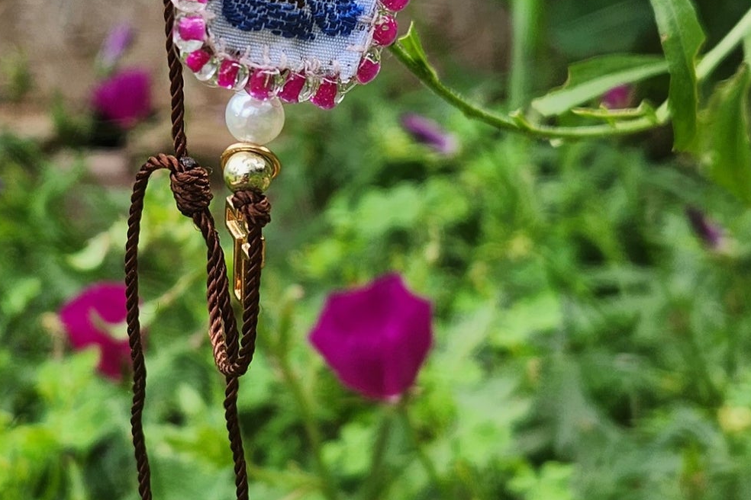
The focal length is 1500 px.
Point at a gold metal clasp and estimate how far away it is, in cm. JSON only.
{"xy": [246, 178], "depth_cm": 18.5}
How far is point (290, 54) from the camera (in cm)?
17.8
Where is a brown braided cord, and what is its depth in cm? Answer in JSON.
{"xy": [217, 290], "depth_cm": 18.6}
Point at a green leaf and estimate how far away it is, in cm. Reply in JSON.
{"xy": [678, 49], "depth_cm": 18.7}
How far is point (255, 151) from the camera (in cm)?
18.5
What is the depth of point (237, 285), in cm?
19.1
